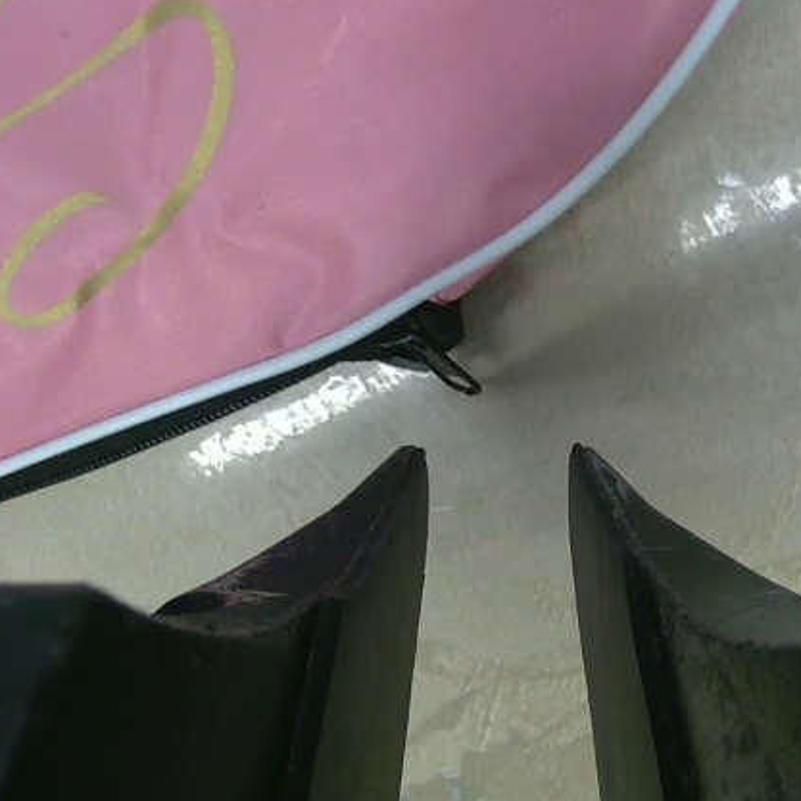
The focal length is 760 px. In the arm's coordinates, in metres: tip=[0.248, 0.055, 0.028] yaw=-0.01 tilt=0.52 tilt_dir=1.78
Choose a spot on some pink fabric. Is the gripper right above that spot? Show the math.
Pink fabric: at (438, 54)
Going straight down, the gripper lands at: (508, 421)
Error right in the image ≈ -0.013 m
Error up in the image ≈ 0.075 m
Image right, in the arm's axes = (cos(yaw), sin(yaw)) = (cos(-0.01), sin(-0.01)) = (1.000, -0.010)
Image up, in the arm's axes = (-sin(yaw), cos(yaw)) = (0.010, 1.000)
Move = error right × image right + error up × image up = -0.013 × (1.000, -0.010) + 0.075 × (0.010, 1.000) = (-0.012, 0.075) m
Target = tip + move = (0.248, 0.055) + (-0.012, 0.075) = (0.236, 0.130) m
Length of the move = √((-0.012)² + 0.075²) = 0.076 m
Lined up (within 0.02 m)? 0.076 ≥ 0.02, so no
